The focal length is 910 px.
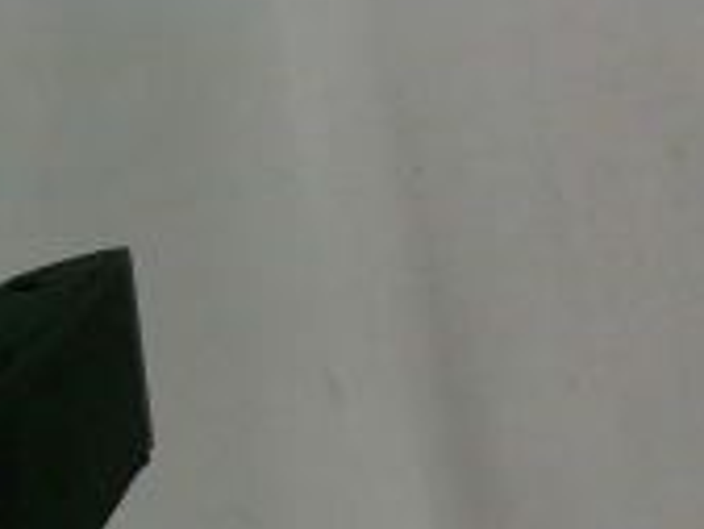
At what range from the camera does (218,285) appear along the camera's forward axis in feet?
0.674

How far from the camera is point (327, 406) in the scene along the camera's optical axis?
0.664ft

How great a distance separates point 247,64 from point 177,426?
0.267 ft

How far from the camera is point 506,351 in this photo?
19.9 cm

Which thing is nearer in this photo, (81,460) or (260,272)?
(81,460)

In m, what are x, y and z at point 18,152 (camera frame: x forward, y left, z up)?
(0.210, 0.072, 0.025)

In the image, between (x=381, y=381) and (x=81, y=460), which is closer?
(x=81, y=460)

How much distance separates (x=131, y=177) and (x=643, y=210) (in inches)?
4.49

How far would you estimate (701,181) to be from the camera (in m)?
0.196

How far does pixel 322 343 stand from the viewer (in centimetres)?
20.3

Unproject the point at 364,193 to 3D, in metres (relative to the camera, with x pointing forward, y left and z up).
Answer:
(0.203, -0.003, 0.016)

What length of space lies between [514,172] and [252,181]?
58 millimetres

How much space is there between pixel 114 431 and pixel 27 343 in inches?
0.68

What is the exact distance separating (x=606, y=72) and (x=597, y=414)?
7.7 centimetres

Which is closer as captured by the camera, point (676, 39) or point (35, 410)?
point (35, 410)

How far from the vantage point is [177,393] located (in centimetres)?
20.6

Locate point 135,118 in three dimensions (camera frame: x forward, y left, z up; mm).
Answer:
(208, 47, 33)

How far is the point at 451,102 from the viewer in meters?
0.201

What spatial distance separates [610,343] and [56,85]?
0.136 meters

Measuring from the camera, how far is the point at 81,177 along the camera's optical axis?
209 millimetres

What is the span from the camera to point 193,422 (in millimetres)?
205
